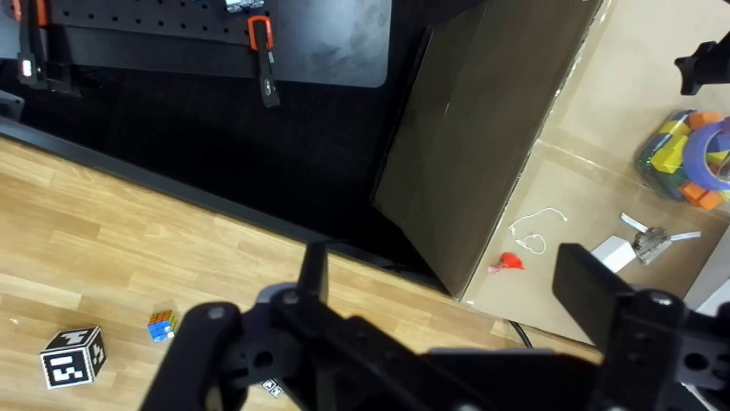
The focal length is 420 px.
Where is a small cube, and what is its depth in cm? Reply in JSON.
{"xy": [163, 320], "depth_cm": 60.5}
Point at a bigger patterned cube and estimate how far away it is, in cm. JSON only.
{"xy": [74, 353], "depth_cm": 55.2}
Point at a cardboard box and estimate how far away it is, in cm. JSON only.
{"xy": [546, 93], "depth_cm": 62.0}
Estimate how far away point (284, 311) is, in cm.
11.0
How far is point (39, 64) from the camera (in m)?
0.476
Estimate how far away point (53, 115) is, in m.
1.142
